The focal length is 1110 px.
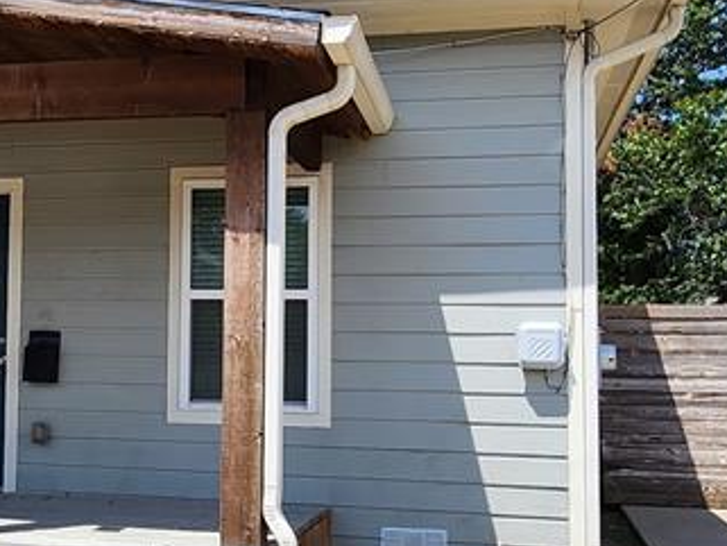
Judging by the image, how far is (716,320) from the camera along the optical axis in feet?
31.9

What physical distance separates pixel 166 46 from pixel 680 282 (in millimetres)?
15248

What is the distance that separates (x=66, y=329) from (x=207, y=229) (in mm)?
989

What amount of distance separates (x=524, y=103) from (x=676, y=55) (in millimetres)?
16777

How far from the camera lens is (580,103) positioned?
5827 millimetres

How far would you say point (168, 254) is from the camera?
6126mm

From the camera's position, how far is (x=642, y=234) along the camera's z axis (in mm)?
19082

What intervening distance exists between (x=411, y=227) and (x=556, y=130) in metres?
0.87

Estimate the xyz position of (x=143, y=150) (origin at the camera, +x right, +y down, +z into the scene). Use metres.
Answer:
(-1.26, -0.69, 6.19)

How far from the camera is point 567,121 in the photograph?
5.82 meters

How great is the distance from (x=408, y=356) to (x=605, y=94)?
278 cm

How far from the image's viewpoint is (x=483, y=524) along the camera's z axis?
580cm

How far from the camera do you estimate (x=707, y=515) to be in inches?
360

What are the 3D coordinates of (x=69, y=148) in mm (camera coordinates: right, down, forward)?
(-1706, -719, 6247)

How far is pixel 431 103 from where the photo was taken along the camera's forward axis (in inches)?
233

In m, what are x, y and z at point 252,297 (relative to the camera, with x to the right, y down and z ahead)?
(-0.46, 0.10, 4.47)

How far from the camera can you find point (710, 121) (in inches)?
735

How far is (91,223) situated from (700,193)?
556 inches
